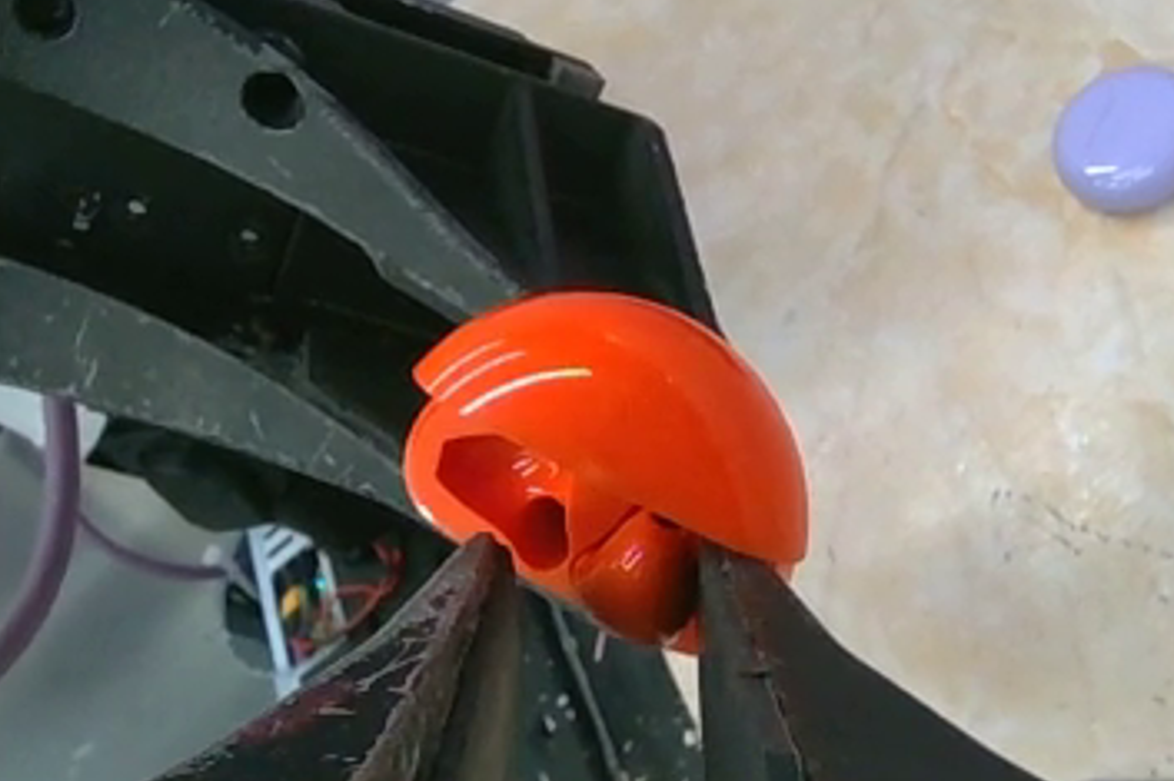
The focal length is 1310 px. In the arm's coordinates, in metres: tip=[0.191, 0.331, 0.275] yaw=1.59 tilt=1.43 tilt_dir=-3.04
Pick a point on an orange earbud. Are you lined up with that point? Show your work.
Orange earbud: pixel (596, 430)
Going straight down, the gripper lands at: (612, 559)
Offset right in the picture ~ 0.009 m
Offset up in the picture ~ 0.006 m
Picture right, in the arm's axes = (cos(yaw), sin(yaw)) = (cos(1.59), sin(1.59)) = (-0.019, 1.000)
Picture up, in the arm's axes = (-sin(yaw), cos(yaw)) = (-1.000, -0.019)
Move = offset right * picture right + offset up * picture up = 0.009 * (-0.019, 1.000) + 0.006 * (-1.000, -0.019) = (-0.006, 0.009) m
New position = tip + move = (0.191, 0.331) + (-0.006, 0.009) = (0.185, 0.340) m
Distance to move = sqrt((-0.006)**2 + 0.009**2) = 0.011 m
Lined up (within 0.02 m)? 0.011 < 0.02, so yes
